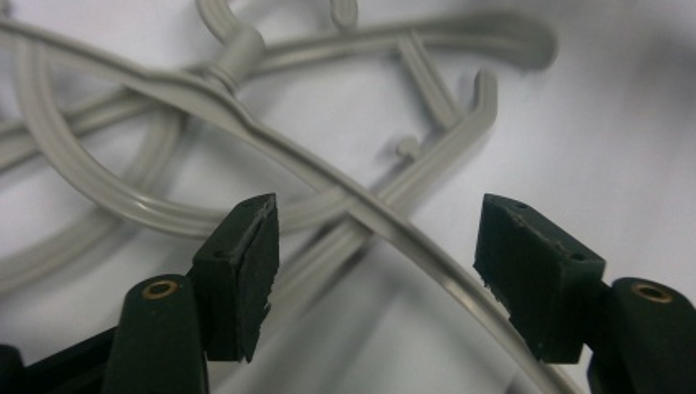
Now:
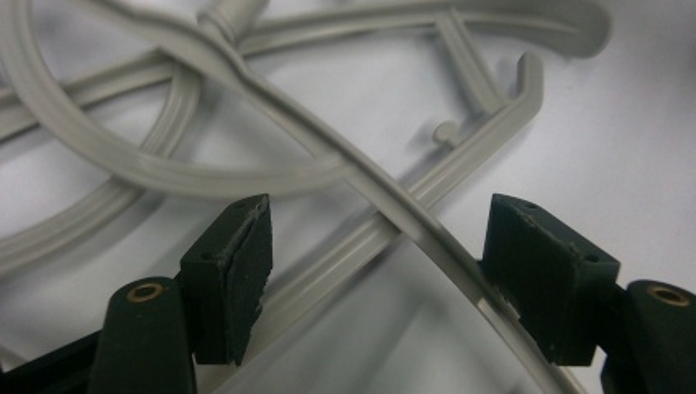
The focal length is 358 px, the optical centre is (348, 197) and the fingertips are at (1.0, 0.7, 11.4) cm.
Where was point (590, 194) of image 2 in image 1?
[545, 197]
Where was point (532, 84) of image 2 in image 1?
[486, 99]
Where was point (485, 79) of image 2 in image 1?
[443, 96]
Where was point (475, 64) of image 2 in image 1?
[434, 83]
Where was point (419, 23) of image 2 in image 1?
[383, 46]
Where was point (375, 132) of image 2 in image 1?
[344, 147]
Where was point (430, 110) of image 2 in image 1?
[396, 125]
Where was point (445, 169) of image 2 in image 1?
[407, 180]
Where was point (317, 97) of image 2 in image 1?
[291, 119]
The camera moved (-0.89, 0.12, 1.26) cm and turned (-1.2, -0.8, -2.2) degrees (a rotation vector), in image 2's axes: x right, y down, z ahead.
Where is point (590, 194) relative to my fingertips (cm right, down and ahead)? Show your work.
In image 1: (545, 197)
Lens distortion: small
With the camera's turn undone = (545, 197) rotated by (1.2, 0.8, 2.2) degrees = (552, 197)
Shift in x = 552 - 590 = -38 px
Pixels from centre = 552 - 348 = 204 px
Depth = (focal length · move right - pixels from centre · move ahead) / shift = (358 · (-0.89) - 204 · 1.26) / (-38) = (-318.62 - 257.04) / (-38) = -575.66 / (-38) = 15.1 cm
Right of the camera = (x - centre x) · depth / focal length = (590 - 348) · 15.1 / 358 = 10.2 cm
Down from the camera = (y - centre y) · depth / focal length = (194 - 197) · 15.1 / 358 = -0.1 cm
From the fingertips = (right, down, depth) - fingertips = (10.2, -0.1, 15.1) - (1.0, 0.7, 11.4) = (9.2, -0.8, 3.7) cm
If I closed now, would that point be between the fingertips? no
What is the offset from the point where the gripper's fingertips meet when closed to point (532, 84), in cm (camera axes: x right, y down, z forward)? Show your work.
In image 1: (486, 99)
Lens distortion: small
With the camera's turn undone = (486, 99) rotated by (1.2, 0.8, 2.2) degrees = (496, 96)
Shift in x = 496 - 532 = -36 px
Pixels from centre = 496 - 348 = 148 px
Depth = (focal length · move right - pixels from centre · move ahead) / shift = (358 · (-0.89) - 148 · 1.26) / (-36) = (-318.62 - 186.48) / (-36) = -505.1 / (-36) = 14.0 cm
Right of the camera = (x - centre x) · depth / focal length = (532 - 348) · 14.0 / 358 = 7.2 cm
Down from the camera = (y - centre y) · depth / focal length = (84 - 197) · 14.0 / 358 = -4.4 cm
From the fingertips = (right, down, depth) - fingertips = (7.2, -4.4, 14.0) - (1.0, 0.7, 11.4) = (6.2, -5.1, 2.6) cm
If I closed now, would that point be between the fingertips? no
